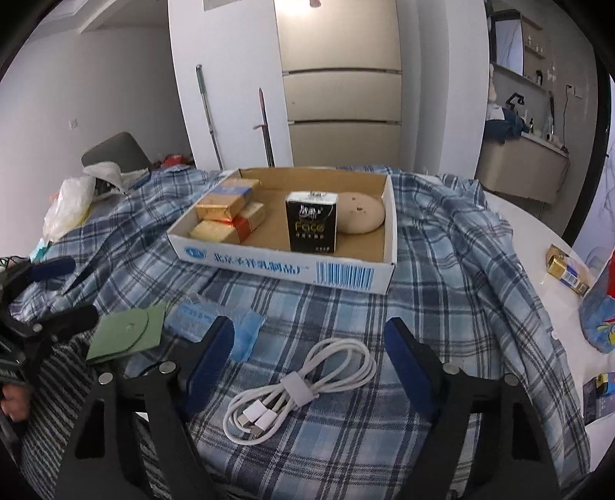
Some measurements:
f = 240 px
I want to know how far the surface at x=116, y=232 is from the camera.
285 mm
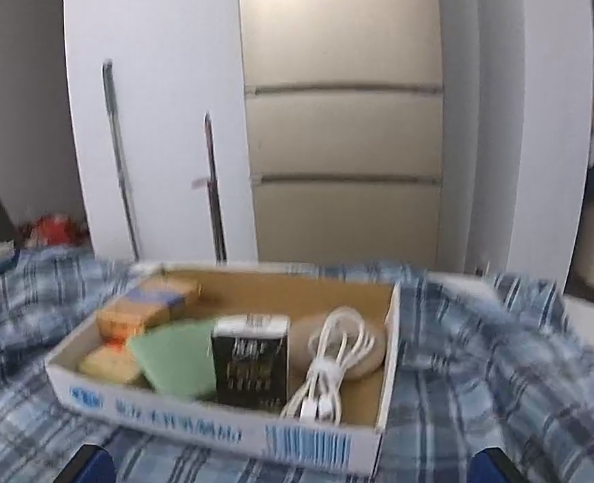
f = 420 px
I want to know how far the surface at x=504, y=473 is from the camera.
81 mm
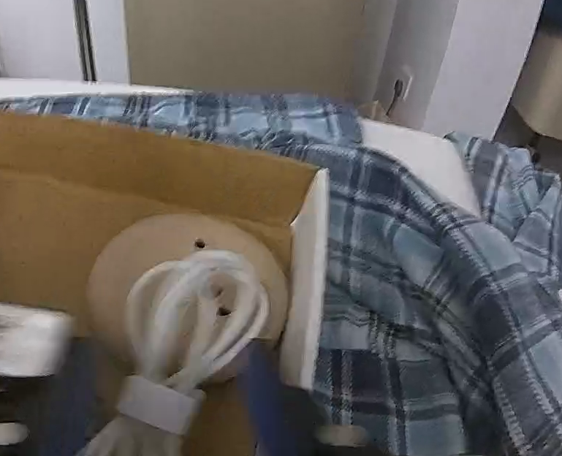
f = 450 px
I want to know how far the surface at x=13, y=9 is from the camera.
1268 mm
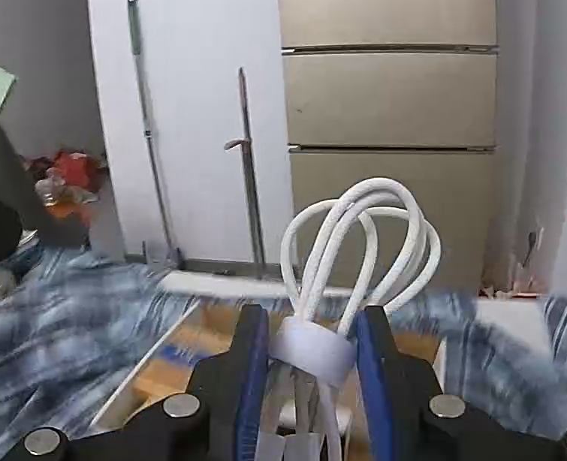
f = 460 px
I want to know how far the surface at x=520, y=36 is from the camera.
1348 mm
